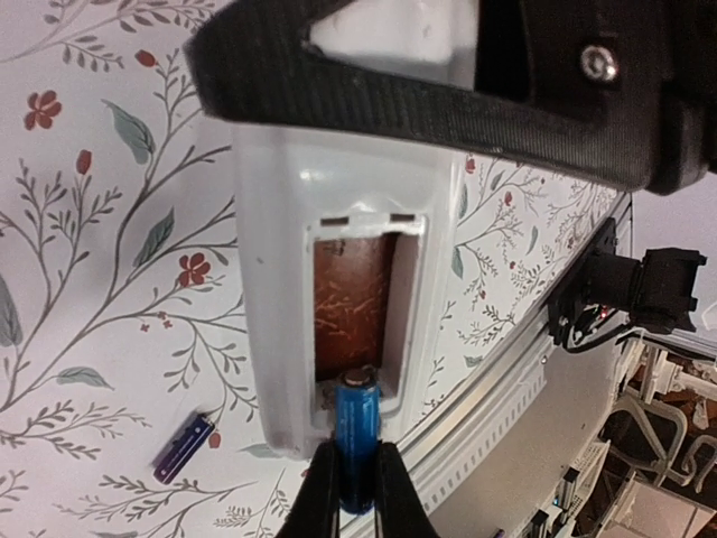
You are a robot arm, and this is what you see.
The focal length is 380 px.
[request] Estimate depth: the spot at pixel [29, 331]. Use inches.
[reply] about 4.6 inches
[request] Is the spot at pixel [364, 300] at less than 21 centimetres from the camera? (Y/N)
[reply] Y
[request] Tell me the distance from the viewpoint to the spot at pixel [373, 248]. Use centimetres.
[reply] about 8.3 centimetres
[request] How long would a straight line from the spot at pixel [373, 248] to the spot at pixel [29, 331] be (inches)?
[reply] about 5.8 inches
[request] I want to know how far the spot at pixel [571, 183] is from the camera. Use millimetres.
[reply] about 351 millimetres
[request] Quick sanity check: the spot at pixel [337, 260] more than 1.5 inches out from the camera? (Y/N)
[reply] Y
